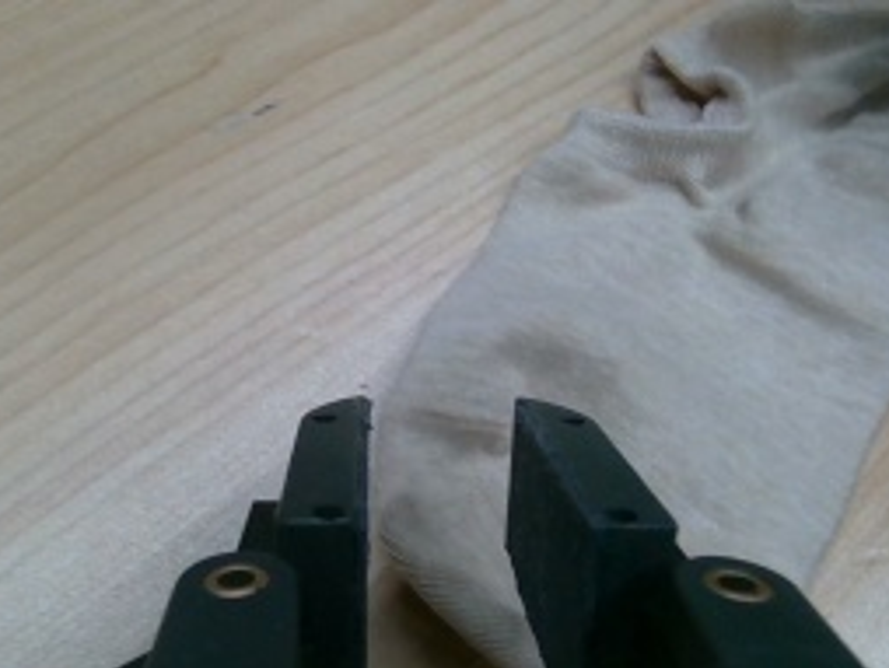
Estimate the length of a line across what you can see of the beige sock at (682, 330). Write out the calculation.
Physical size ≈ 8.2 cm
Edge pixels: (505, 214), (862, 448)
Size in the image = √((862 - 505)² + (448 - 214)²) = 427 px
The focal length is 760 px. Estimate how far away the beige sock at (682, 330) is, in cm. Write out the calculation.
Depth = focal length × physical size / size in the image = 760 × 8.2 / 427 = 14.6 cm
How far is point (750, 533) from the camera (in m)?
0.119
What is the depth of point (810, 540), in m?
0.128
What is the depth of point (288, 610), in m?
0.064
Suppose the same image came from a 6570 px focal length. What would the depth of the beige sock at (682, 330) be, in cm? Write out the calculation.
Depth = focal length × physical size / size in the image = 6570 × 8.2 / 427 = 126.2 cm
